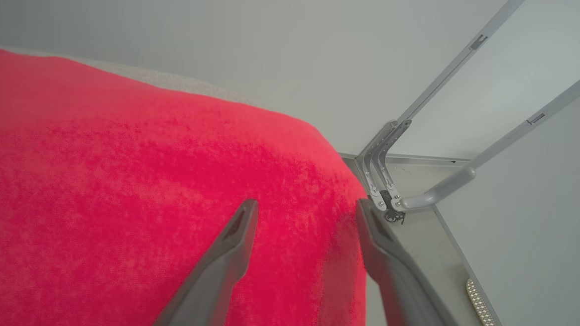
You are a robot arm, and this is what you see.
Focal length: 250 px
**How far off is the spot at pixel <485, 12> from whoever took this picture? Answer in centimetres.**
50.9 cm.

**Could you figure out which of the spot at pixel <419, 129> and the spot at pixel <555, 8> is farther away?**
The spot at pixel <419, 129>.

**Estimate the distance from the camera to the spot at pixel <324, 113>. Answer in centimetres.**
65.6 cm.

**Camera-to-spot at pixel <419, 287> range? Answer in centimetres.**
6.3 cm.

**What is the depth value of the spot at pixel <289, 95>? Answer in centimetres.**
58.8 cm.

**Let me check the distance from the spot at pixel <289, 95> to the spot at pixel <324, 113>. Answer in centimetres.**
11.7 cm.

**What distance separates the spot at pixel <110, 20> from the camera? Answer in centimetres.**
40.4 cm.

